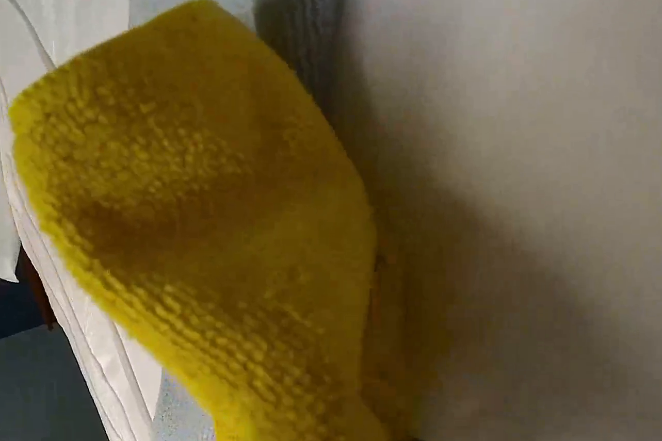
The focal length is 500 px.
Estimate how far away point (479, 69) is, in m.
0.085
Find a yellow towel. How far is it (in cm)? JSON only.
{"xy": [195, 193], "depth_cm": 8.7}
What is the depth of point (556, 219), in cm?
8.2
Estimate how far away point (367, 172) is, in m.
0.114
